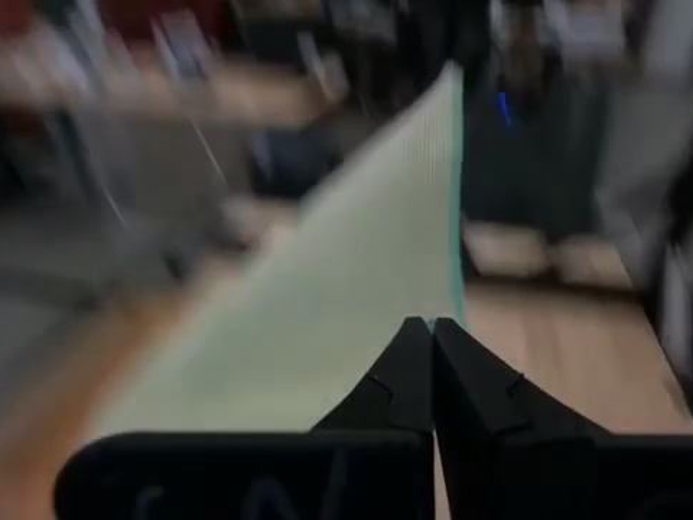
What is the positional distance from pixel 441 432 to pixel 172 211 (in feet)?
10.036

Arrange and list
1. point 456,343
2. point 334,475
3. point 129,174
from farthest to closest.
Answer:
point 129,174 > point 456,343 > point 334,475

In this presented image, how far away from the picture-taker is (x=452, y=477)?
8.1cm

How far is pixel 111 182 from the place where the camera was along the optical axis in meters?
2.894

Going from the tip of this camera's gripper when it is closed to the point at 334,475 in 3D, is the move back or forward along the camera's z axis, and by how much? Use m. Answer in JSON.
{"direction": "back", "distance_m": 0.072}

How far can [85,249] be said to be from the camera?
2.731 meters

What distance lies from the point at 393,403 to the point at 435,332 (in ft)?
0.109

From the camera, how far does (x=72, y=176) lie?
113.99 inches

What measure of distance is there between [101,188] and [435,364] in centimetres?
318.5

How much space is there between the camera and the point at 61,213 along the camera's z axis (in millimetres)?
2954

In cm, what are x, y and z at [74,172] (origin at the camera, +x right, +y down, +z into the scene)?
(-157.6, -50.9, 288.4)

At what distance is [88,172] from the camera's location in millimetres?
2869

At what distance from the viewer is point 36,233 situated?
9.307 feet

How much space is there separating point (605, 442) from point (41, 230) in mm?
3332

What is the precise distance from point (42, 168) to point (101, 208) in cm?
37.9

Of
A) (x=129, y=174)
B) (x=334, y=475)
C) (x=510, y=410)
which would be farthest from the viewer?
(x=129, y=174)

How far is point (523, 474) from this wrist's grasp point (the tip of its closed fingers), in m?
0.058

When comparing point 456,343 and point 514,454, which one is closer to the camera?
point 514,454

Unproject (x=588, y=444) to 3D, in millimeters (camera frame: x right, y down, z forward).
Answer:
(20, 15, 36)

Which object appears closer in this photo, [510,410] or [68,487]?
[68,487]

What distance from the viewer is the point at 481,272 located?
2.277 ft

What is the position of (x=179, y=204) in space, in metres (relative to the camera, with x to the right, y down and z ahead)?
(-0.992, -0.334, 2.921)

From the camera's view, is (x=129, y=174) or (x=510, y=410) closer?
(x=510, y=410)

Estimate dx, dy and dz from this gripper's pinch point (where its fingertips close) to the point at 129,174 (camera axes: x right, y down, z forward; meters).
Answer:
(-1.291, -0.526, 2.780)

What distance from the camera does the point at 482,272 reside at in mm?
693
